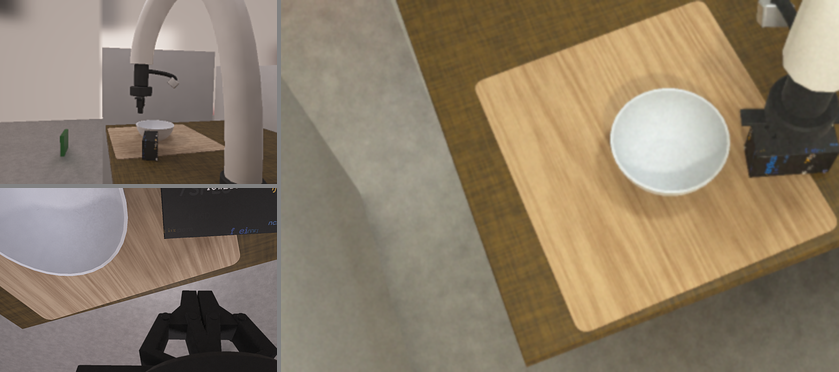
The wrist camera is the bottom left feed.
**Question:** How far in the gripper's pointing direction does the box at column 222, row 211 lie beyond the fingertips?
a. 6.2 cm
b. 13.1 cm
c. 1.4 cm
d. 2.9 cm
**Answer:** a

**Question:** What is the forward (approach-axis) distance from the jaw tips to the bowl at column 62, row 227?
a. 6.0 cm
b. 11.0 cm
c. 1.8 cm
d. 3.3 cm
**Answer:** b

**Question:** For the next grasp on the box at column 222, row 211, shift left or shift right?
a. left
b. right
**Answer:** b

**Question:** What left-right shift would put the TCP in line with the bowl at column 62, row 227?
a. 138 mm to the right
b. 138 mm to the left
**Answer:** b

